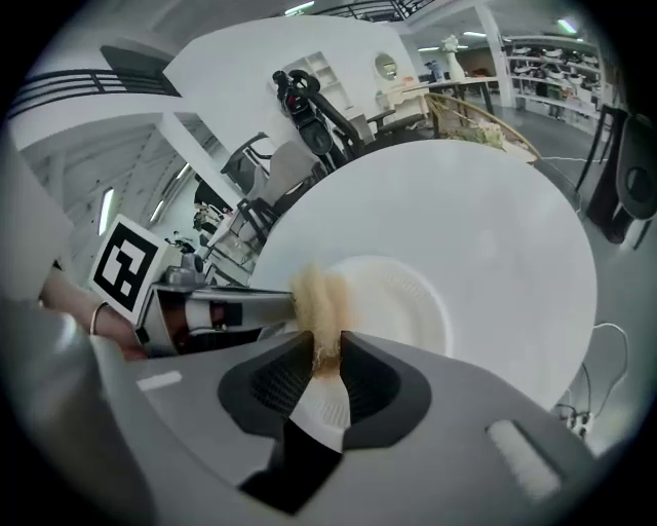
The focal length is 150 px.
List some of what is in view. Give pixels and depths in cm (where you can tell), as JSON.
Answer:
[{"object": "white plate", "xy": [406, 299], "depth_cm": 12.7}, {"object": "tan scrubber", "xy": [316, 291]}]

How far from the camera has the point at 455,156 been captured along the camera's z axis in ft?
0.61

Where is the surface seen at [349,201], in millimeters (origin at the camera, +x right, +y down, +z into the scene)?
(40, -94, 263)

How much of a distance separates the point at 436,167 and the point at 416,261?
6.87 inches

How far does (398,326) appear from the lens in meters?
0.12

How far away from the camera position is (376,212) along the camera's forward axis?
0.710ft

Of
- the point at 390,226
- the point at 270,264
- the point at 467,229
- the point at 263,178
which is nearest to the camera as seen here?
the point at 467,229

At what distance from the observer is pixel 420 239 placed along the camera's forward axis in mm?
157

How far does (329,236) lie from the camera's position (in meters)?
0.24

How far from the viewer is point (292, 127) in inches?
78.17

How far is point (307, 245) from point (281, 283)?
0.249 feet

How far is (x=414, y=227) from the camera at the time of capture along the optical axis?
169mm

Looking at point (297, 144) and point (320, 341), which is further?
point (297, 144)

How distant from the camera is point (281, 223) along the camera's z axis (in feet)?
1.14

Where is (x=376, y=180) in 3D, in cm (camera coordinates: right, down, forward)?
(8.9, -13.6, 25.8)

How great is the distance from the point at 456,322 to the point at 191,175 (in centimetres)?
564.4

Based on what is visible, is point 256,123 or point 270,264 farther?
point 256,123

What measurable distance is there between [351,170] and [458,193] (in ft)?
0.77
